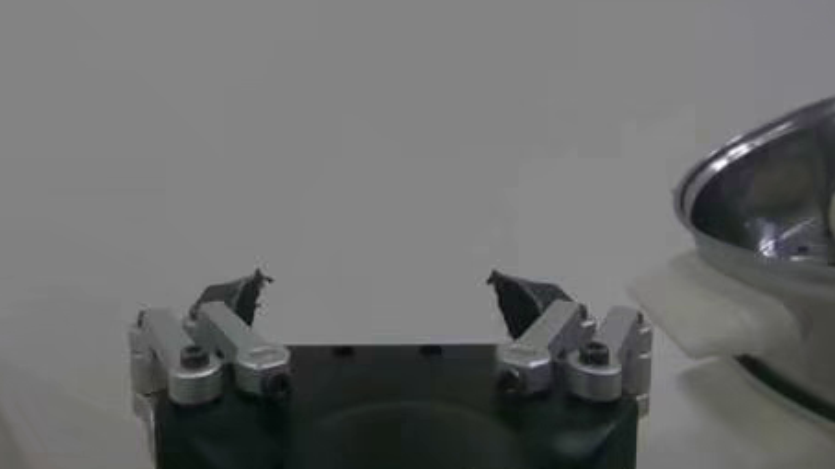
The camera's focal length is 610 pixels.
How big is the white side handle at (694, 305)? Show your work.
Real size ≈ 7.2 cm
Endpoints: (643, 276), (768, 348)
Apparent size = sqrt((768 - 643)^2 + (348 - 276)^2) = 144 px
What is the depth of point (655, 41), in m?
0.594
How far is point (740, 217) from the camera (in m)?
0.368
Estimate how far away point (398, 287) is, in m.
0.634
